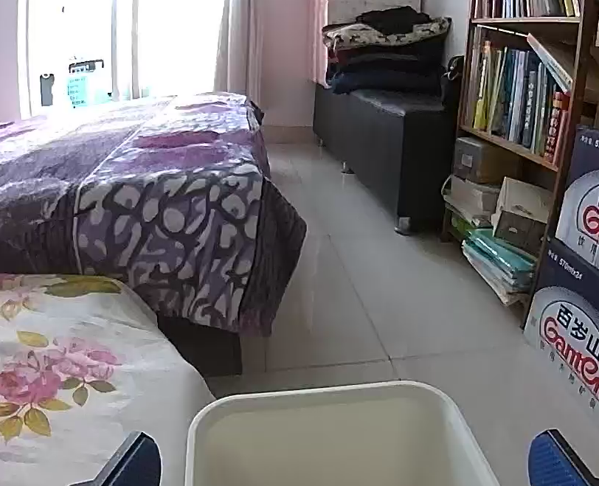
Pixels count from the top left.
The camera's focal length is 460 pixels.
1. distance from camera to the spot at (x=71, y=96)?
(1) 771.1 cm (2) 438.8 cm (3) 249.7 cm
3
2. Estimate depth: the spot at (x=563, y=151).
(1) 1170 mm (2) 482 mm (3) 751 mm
3
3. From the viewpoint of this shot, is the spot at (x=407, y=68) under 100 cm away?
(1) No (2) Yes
1
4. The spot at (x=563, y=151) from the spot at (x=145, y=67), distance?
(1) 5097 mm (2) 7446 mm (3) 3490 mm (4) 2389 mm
4
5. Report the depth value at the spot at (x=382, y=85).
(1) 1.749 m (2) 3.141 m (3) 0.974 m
1
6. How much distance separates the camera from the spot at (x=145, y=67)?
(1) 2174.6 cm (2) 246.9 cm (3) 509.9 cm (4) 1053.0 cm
2
